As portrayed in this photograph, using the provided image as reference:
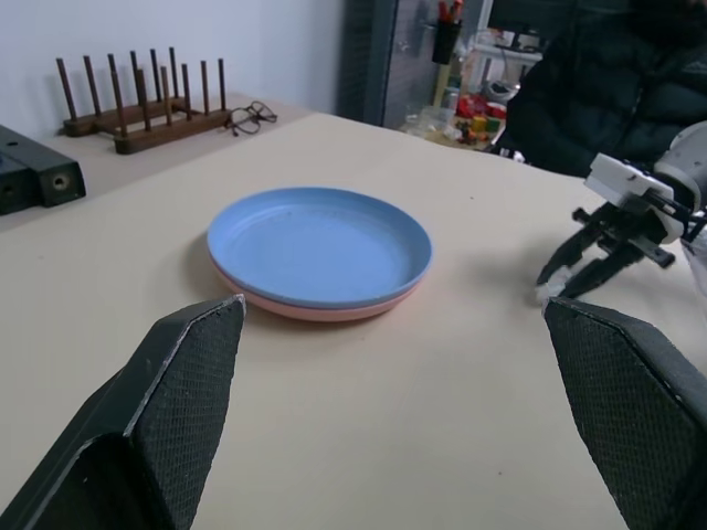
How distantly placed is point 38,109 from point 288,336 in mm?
520

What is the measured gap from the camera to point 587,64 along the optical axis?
3.167 feet

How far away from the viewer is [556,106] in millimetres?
1034

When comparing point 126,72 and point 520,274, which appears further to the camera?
point 126,72

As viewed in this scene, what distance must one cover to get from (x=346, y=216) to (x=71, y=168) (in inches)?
11.08

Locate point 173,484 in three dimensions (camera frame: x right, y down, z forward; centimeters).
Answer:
(-2.7, 3.3, 6.7)

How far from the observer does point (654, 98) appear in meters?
0.922

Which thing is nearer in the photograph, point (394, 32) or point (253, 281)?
point (253, 281)

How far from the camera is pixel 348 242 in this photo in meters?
0.413

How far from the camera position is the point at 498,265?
42.0 cm

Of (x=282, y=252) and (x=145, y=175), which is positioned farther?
(x=145, y=175)

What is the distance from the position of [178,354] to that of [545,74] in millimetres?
1211

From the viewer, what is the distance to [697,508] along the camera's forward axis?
5.8 cm

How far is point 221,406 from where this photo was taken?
8.9cm

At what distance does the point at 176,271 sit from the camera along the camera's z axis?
1.165 ft

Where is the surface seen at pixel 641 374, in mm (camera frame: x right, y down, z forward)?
(47, 17, 69)

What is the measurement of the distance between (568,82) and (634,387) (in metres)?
1.141
